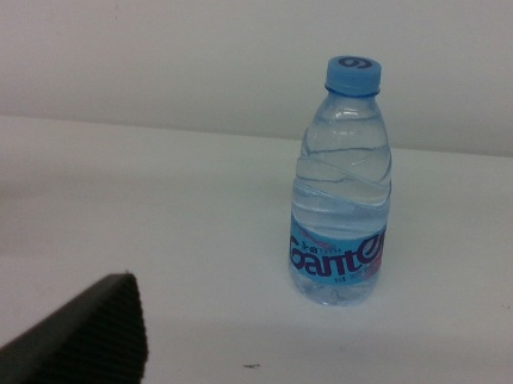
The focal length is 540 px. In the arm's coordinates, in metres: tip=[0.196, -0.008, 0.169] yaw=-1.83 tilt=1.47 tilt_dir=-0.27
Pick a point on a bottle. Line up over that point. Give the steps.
Bottle: at (341, 183)
Spot straight below the gripper: below the image
Error right in the image: about 0.015 m
Error up in the image: about 0.201 m
Image right, in the arm's axes = (cos(yaw), sin(yaw)) = (cos(-1.83), sin(-1.83)) = (-0.256, -0.967)
Image up, in the arm's axes = (-sin(yaw), cos(yaw)) = (0.967, -0.256)
Move = error right * image right + error up * image up = 0.015 * (-0.256, -0.967) + 0.201 * (0.967, -0.256) = (0.191, -0.066) m
Goal = tip + move = (0.196, -0.008) + (0.191, -0.066) = (0.387, -0.074) m
Distance to move = sqrt(0.191^2 + (-0.066)^2) = 0.202 m
Lined up already (within 0.02 m)? 0.202 >= 0.02, so no
